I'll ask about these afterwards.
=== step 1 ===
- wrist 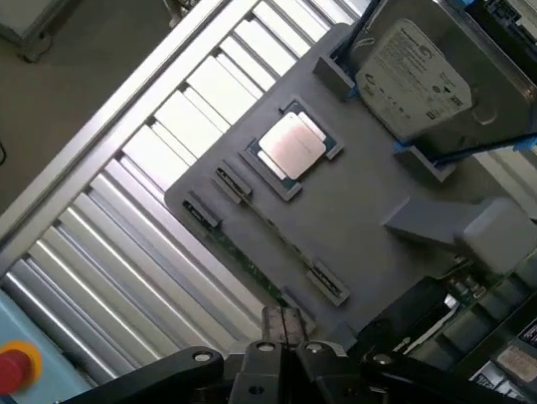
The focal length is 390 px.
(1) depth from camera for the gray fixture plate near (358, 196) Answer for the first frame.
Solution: Approximately 0.322 m.
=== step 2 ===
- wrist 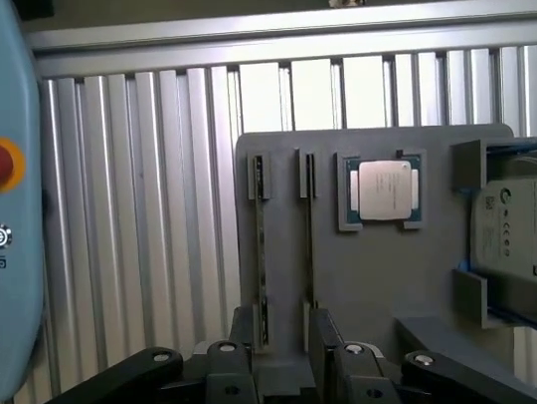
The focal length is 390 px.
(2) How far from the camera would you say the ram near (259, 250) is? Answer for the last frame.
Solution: The depth is 0.283 m.
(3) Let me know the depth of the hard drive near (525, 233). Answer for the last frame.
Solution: The depth is 0.238 m.
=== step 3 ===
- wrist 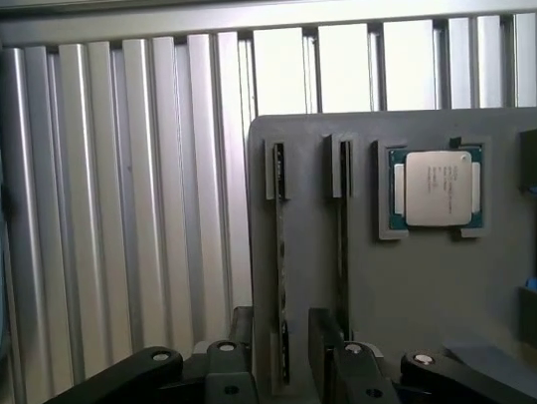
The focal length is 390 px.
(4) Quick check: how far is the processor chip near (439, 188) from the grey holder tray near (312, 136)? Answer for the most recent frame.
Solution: Close to 0.077 m.
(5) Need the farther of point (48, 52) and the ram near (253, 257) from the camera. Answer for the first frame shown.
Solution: Point (48, 52) lies farther out.
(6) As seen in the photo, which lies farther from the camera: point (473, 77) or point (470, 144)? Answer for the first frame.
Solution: Point (470, 144) is the farther one.
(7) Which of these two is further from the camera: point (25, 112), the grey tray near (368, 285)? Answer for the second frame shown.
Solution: It's the grey tray near (368, 285).
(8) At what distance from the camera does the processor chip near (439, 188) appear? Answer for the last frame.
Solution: 0.225 m or so.
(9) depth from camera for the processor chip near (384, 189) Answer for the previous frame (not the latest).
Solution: Maybe 0.284 m.
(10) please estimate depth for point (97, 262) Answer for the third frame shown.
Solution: Depth: 0.242 m.
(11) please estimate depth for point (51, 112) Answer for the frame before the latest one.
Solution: About 0.298 m.
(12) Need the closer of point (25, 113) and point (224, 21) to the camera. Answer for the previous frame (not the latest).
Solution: Looks like point (25, 113).
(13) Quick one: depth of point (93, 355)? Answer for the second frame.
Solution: Somewhere near 0.302 m.
